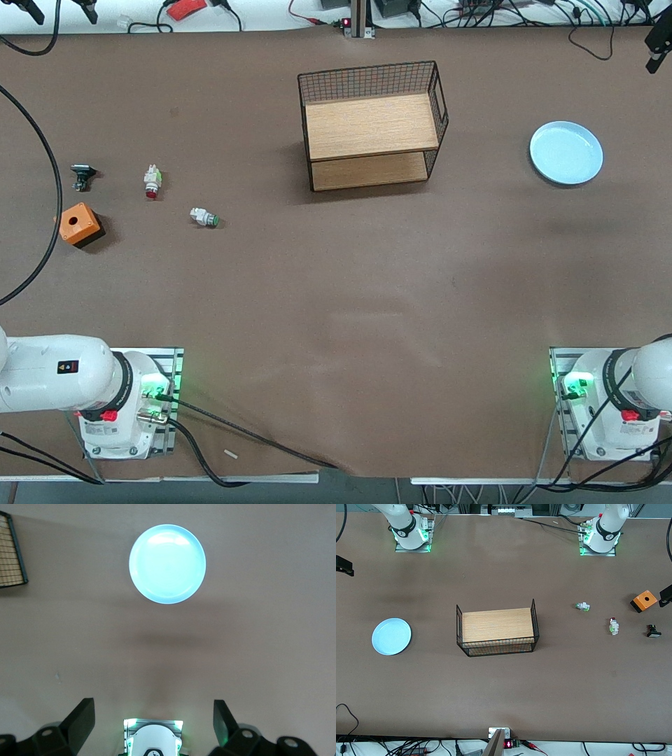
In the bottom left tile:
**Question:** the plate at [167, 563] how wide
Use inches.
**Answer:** 7.5 inches

